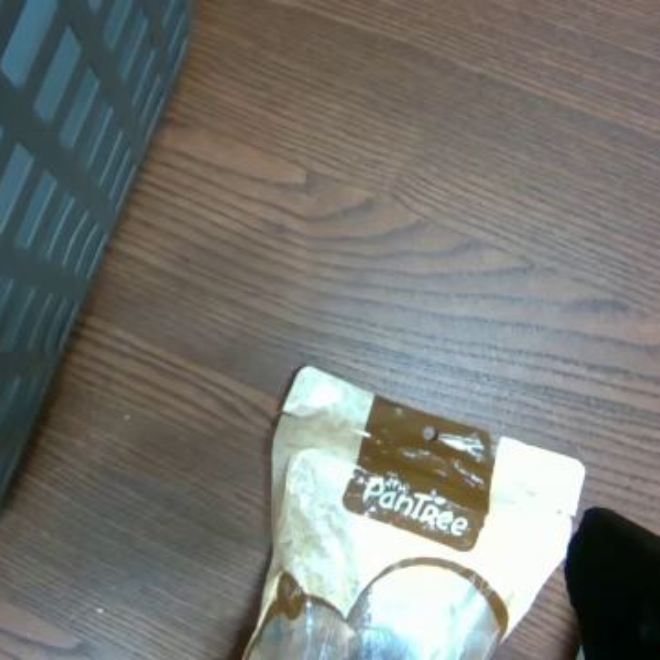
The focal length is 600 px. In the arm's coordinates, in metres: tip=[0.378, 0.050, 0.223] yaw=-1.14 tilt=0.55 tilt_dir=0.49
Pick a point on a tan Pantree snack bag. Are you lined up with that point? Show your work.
Tan Pantree snack bag: pixel (420, 521)
Spot straight below the gripper: (262, 435)
Offset right in the image ≈ 0.079 m
Offset up in the image ≈ -0.041 m
Image right, in the arm's axes = (cos(yaw), sin(yaw)) = (cos(-1.14), sin(-1.14)) = (0.418, -0.909)
Image up, in the arm's axes = (-sin(yaw), cos(yaw)) = (0.909, 0.418)
Move = offset right · image right + offset up · image up = 0.079 · (0.418, -0.909) + (-0.041) · (0.909, 0.418) = (-0.004, -0.089) m
Goal = tip + move = (0.378, 0.050) + (-0.004, -0.089) = (0.374, -0.039) m
Distance to move = √((-0.004)² + (-0.089)²) = 0.089 m
Lined up (within 0.02 m)? 0.089 ≥ 0.02, so no
